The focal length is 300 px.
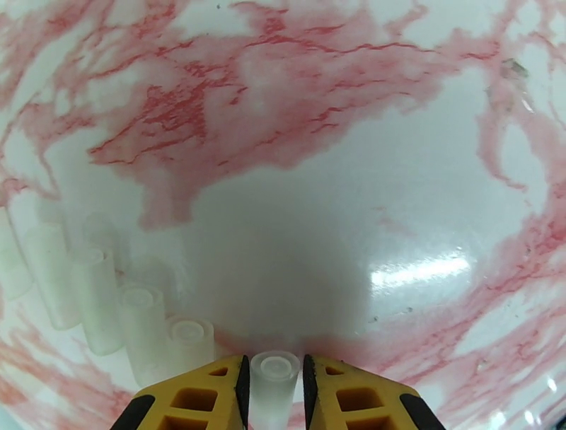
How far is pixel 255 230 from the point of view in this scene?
7.7 centimetres

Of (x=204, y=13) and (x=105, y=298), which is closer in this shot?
(x=204, y=13)

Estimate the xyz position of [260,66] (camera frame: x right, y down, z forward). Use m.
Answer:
(-0.004, -0.036, 0.064)

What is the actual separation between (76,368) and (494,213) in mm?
184

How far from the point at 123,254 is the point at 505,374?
17.7cm

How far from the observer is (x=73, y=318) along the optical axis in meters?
0.093

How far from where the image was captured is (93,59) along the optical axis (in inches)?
2.47

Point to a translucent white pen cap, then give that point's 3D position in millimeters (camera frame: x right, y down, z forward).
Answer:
(274, 387), at (-1, 55, 86)

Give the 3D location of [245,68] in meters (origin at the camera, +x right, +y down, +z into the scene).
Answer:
(-0.007, -0.035, 0.064)

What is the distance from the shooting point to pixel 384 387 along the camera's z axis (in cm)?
6.5

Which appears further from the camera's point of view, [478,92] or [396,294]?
[396,294]

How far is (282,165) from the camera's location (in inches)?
2.82

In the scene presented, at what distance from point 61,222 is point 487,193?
0.437 ft

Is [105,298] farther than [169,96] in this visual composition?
Yes

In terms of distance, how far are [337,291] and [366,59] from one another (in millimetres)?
62

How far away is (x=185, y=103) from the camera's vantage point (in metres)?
0.067

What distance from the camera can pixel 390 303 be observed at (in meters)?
0.083

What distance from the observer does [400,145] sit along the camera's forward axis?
0.224ft
